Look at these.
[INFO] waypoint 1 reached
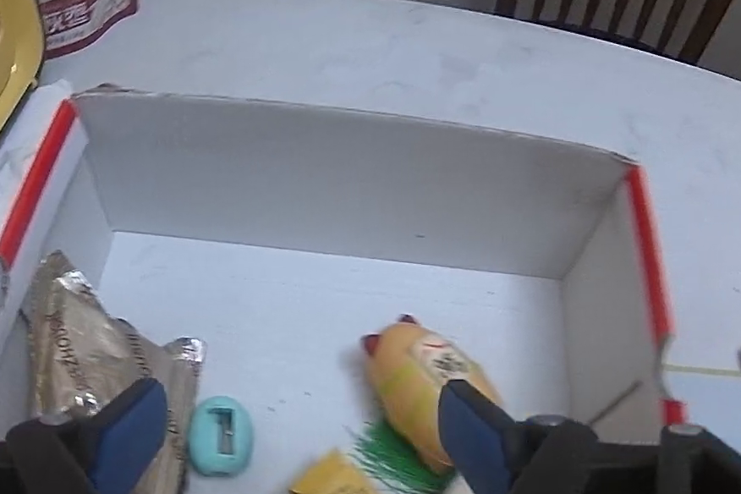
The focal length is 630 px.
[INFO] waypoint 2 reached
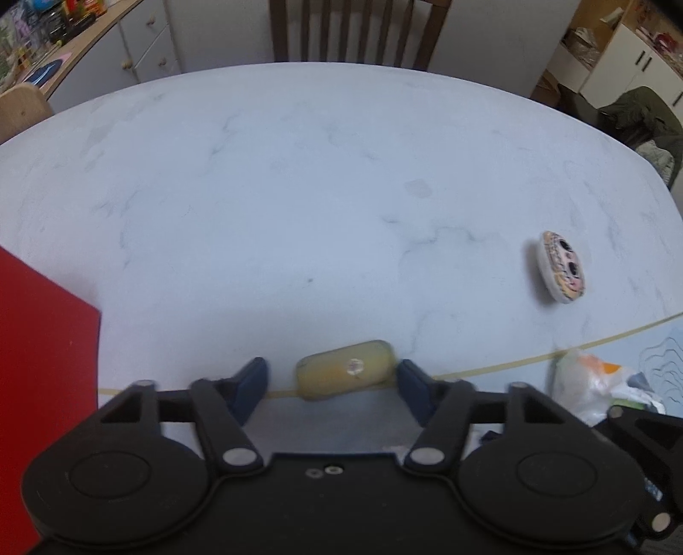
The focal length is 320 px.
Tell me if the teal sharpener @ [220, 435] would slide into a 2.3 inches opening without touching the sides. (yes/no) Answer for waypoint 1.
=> yes
